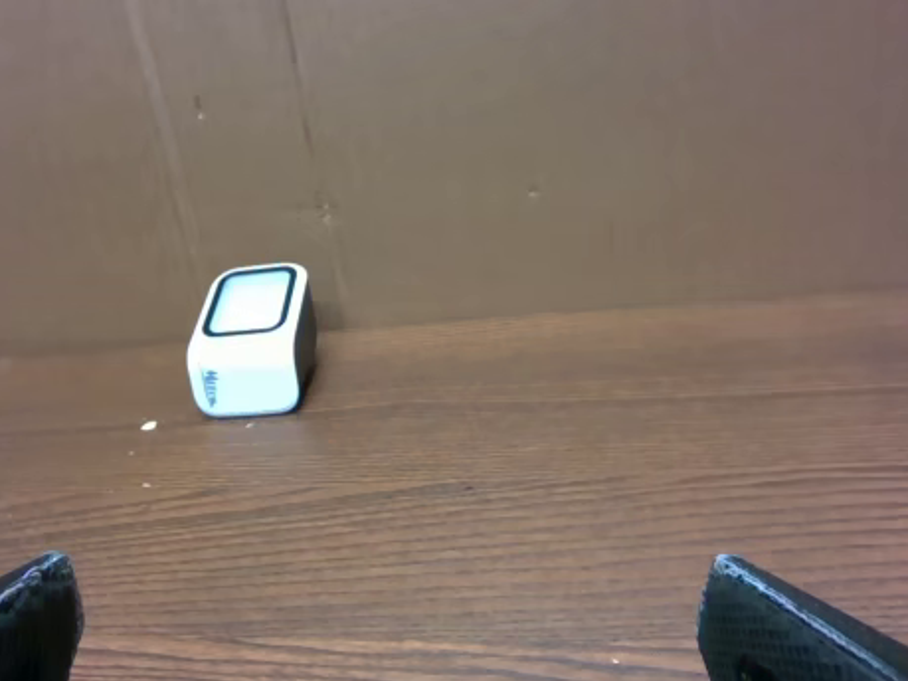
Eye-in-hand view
Seen from the wrist camera, the white barcode scanner is offset from the fingertips by 0.11 metres left.
Depth-wise, along the approach, the white barcode scanner lies in front of the fingers by 0.39 metres.
